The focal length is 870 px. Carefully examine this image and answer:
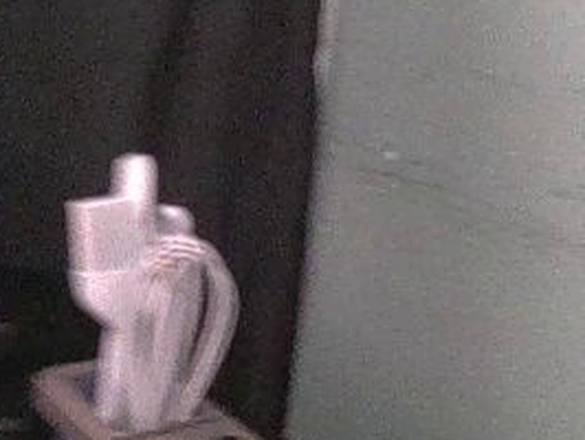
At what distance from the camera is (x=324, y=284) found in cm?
107.6

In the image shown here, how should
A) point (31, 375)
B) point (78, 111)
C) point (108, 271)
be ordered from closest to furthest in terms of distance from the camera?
1. point (108, 271)
2. point (31, 375)
3. point (78, 111)

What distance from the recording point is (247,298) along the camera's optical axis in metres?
1.084

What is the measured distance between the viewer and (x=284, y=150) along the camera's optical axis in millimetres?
1028

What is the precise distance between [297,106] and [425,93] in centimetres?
16.0

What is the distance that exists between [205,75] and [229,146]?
0.089 metres

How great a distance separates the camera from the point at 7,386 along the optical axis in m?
0.734

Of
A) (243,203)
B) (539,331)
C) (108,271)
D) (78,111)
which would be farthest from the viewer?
(243,203)

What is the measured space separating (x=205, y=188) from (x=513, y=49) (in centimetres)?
38.8

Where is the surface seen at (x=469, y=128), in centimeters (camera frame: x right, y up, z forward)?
(18.5, 9.6, 89.8)

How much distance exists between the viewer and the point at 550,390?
2.819 feet

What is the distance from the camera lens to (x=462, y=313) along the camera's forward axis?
928mm

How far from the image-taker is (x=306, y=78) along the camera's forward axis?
101.0 centimetres

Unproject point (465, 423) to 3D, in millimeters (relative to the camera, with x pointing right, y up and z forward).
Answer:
(188, -220, 941)

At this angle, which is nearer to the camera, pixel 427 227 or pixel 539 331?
pixel 539 331

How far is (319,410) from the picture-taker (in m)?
1.106

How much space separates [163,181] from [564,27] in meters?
0.475

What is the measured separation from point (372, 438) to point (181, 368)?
0.705 m

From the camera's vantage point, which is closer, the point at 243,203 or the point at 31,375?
the point at 31,375

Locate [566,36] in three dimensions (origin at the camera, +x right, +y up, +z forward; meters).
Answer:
(0.260, 0.175, 0.807)

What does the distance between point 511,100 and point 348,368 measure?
1.283 ft

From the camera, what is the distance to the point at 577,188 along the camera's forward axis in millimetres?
817

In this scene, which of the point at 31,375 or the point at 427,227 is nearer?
the point at 31,375
